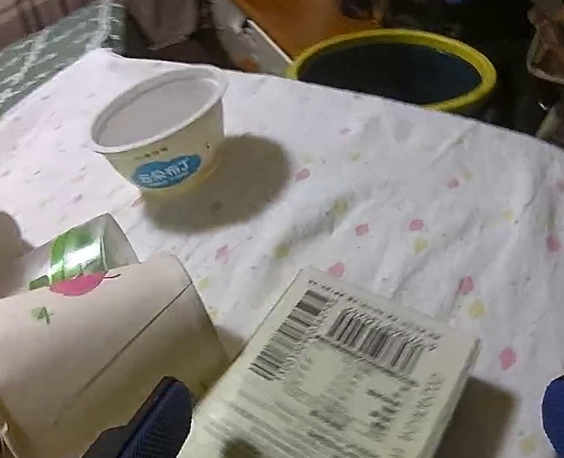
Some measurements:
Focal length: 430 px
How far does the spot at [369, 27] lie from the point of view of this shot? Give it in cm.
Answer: Estimated at 88.5 cm.
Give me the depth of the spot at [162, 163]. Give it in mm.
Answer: That's 242 mm.
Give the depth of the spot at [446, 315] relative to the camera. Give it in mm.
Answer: 176 mm, roughly.
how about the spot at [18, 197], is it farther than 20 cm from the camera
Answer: Yes
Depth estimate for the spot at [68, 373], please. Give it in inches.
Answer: 5.2 in, roughly.
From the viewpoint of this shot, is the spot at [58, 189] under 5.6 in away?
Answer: No
